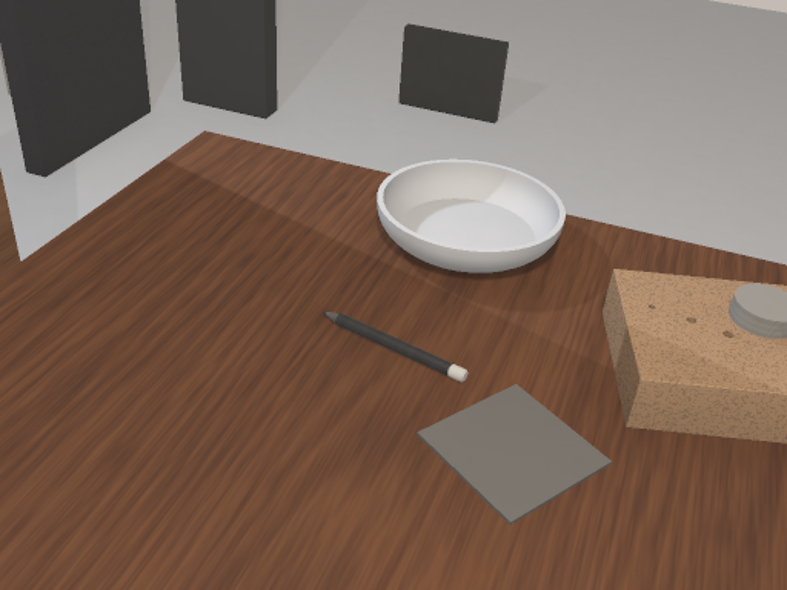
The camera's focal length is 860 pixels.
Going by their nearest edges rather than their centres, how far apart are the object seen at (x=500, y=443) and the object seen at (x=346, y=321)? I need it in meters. approximately 0.018 m
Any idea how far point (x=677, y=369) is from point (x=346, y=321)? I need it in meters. approximately 0.195 m
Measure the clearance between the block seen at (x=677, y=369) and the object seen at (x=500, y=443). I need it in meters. approximately 0.029 m
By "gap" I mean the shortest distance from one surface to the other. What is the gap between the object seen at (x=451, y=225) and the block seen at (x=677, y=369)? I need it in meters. approximately 0.053 m
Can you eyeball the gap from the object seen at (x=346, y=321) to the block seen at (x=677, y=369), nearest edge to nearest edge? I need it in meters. approximately 0.089 m
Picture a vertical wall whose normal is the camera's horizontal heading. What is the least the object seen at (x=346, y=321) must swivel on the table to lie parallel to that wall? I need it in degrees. approximately 33 deg
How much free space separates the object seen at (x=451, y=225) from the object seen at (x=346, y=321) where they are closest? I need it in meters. approximately 0.075 m
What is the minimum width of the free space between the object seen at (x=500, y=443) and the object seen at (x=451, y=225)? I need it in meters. approximately 0.102 m
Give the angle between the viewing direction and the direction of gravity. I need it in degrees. approximately 55 deg
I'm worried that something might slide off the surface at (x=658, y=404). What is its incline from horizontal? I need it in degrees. approximately 90 deg
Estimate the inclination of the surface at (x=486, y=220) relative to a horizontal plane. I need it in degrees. approximately 0 deg
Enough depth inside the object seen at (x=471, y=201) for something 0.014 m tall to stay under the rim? yes
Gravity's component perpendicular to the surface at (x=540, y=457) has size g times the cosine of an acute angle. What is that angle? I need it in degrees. approximately 0 deg
